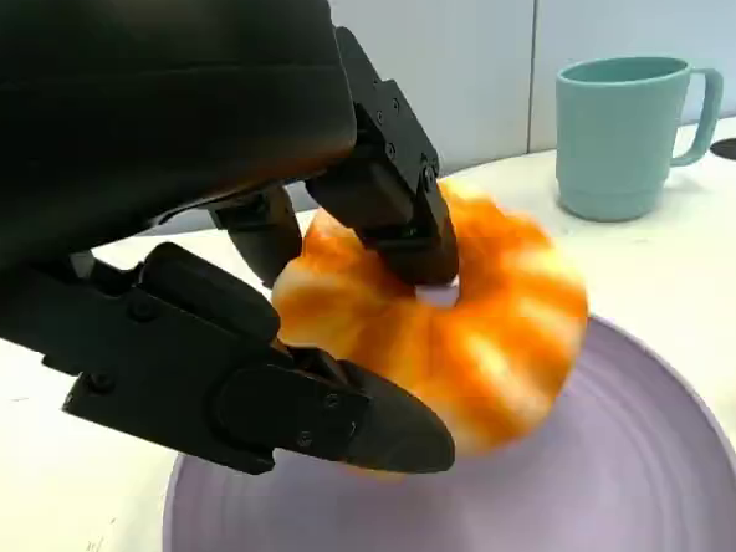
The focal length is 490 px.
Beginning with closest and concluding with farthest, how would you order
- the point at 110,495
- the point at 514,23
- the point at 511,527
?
1. the point at 511,527
2. the point at 110,495
3. the point at 514,23

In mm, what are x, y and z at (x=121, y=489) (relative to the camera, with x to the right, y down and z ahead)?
(-106, 92, 207)

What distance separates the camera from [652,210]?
34.8 centimetres

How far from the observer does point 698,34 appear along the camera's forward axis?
1.384 feet

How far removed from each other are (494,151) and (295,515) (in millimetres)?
375

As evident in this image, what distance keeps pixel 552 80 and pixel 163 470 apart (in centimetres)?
41.8

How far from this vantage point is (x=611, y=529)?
16.4 centimetres

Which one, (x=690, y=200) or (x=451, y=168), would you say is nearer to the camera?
(x=690, y=200)

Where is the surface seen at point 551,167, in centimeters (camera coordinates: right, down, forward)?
(16.3, -9.7, 43.6)

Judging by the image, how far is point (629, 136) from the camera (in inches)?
11.82

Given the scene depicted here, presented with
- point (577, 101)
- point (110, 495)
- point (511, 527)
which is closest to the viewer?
point (511, 527)

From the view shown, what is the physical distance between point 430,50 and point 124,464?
358 mm

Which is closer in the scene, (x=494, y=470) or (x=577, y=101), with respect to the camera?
(x=494, y=470)

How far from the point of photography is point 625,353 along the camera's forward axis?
0.206 m

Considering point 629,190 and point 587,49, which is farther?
point 587,49

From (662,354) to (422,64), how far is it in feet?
0.939

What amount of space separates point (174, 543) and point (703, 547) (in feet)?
0.565

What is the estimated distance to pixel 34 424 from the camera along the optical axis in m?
0.247

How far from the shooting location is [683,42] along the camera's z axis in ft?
1.394

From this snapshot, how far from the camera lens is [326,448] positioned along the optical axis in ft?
0.322

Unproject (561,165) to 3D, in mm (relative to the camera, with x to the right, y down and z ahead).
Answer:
(137, -78, 347)

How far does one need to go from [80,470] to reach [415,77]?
0.356 meters

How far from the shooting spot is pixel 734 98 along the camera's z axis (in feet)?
1.532
